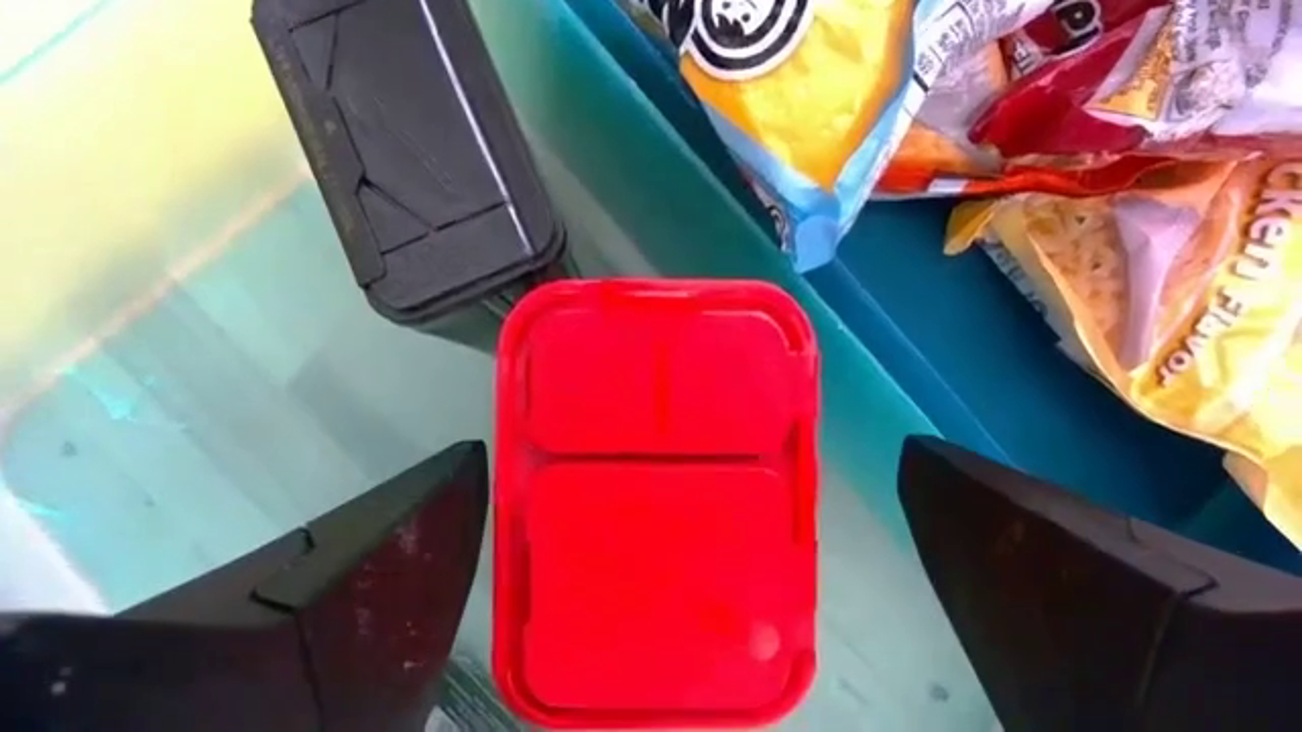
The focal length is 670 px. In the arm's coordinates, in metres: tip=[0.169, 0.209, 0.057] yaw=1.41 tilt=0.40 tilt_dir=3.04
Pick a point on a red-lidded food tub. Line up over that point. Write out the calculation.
Red-lidded food tub: pixel (656, 499)
Going straight down, the gripper lands at: (712, 475)
Gap right in the image: about -0.009 m
Gap up in the image: about -0.002 m
Image right, in the arm's axes = (cos(yaw), sin(yaw)) = (cos(1.41), sin(1.41)) = (0.160, 0.987)
Image up, in the arm's axes = (-sin(yaw), cos(yaw)) = (-0.987, 0.160)
Move = gap right * image right + gap up * image up = -0.009 * (0.160, 0.987) + (-0.002) * (-0.987, 0.160) = (0.001, -0.009) m
Goal = tip + move = (0.169, 0.209) + (0.001, -0.009) = (0.170, 0.200) m
Length of the move = sqrt(0.001^2 + (-0.009)^2) = 0.009 m
Lined up before moving (within 0.02 m)? 0.009 < 0.02, so yes
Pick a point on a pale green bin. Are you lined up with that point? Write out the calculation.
Pale green bin: pixel (184, 407)
Going straight down, the gripper lands at: (712, 475)
Gap right in the image: about -0.140 m
Gap up in the image: about 0.008 m
Image right, in the arm's axes = (cos(yaw), sin(yaw)) = (cos(1.41), sin(1.41)) = (0.160, 0.987)
Image up, in the arm's axes = (-sin(yaw), cos(yaw)) = (-0.987, 0.160)
Move = gap right * image right + gap up * image up = -0.140 * (0.160, 0.987) + 0.008 * (-0.987, 0.160) = (-0.030, -0.137) m
Goal = tip + move = (0.169, 0.209) + (-0.030, -0.137) = (0.139, 0.072) m
Length of the move = sqrt((-0.030)^2 + (-0.137)^2) = 0.140 m
Lined up (within 0.02 m)? 0.140 >= 0.02, so no
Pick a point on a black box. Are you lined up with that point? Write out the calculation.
Black box: pixel (407, 165)
Going straight down, the gripper lands at: (712, 475)
Gap right in the image: about -0.046 m
Gap up in the image: about 0.047 m
Image right, in the arm's axes = (cos(yaw), sin(yaw)) = (cos(1.41), sin(1.41)) = (0.160, 0.987)
Image up, in the arm's axes = (-sin(yaw), cos(yaw)) = (-0.987, 0.160)
Move = gap right * image right + gap up * image up = -0.046 * (0.160, 0.987) + 0.047 * (-0.987, 0.160) = (-0.054, -0.038) m
Goal = tip + move = (0.169, 0.209) + (-0.054, -0.038) = (0.115, 0.171) m
Length of the move = sqrt((-0.054)^2 + (-0.038)^2) = 0.066 m
Lined up (within 0.02 m)? 0.066 >= 0.02, so no
